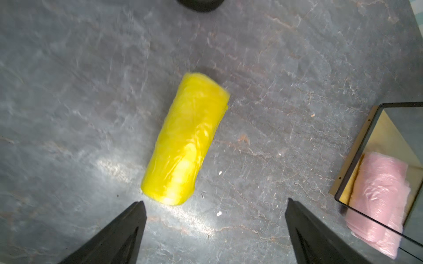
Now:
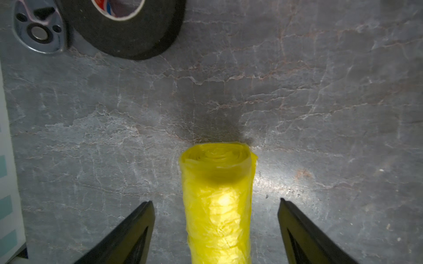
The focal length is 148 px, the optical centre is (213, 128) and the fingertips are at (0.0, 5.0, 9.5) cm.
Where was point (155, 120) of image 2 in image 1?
[168, 47]
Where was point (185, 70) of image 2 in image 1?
[206, 32]
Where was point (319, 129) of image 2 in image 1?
[260, 113]
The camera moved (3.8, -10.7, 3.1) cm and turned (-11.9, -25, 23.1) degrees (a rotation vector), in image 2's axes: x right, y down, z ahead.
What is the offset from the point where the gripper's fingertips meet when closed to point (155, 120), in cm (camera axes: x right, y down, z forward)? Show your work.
Match in image 1: (168, 47)
Lens distortion: small
Corrected for the turn = (168, 47) rotated by (11.9, 25, -23.1) degrees = (195, 25)
Parallax in y = 25 − 120 = -95 px
Pixels from centre = 25 − 128 = -103 px
Depth = (focal length × move down − pixels from centre × move ahead) / parallax = (148 × (-10.7) − (-103) × 3.1) / (-95) = (-1583.6 − (-319.3)) / (-95) = -1264.3 / (-95) = 13.3 cm
Right of the camera = (x − centre x) × depth / focal length = (155 − 213) × 13.3 / 148 = -5.2 cm
Down from the camera = (y − centre y) × depth / focal length = (120 − 128) × 13.3 / 148 = -0.7 cm
Offset = (right, down, depth) − fingertips = (-5.2, -0.7, 13.3) − (0.0, 5.0, 9.5) = (-5.2, -5.7, 3.8) cm
Is that point where the fingertips would close? no
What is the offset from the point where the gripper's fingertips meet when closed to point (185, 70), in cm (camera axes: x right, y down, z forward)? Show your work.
Match in image 1: (206, 32)
Lens distortion: small
Corrected for the turn = (206, 32) rotated by (11.9, 25, -23.1) degrees = (223, -22)
Parallax in y = -22 − 70 = -92 px
Pixels from centre = -22 − 128 = -150 px
Depth = (focal length × move down − pixels from centre × move ahead) / parallax = (148 × (-10.7) − (-150) × 3.1) / (-92) = (-1583.6 − (-465)) / (-92) = -1118.6 / (-92) = 12.2 cm
Right of the camera ≈ -2.3 cm
Down from the camera ≈ -4.5 cm
Offset = (right, down, depth) − fingertips = (-2.3, -4.5, 12.2) − (0.0, 5.0, 9.5) = (-2.3, -9.5, 2.7) cm
Is that point where the fingertips would close? no
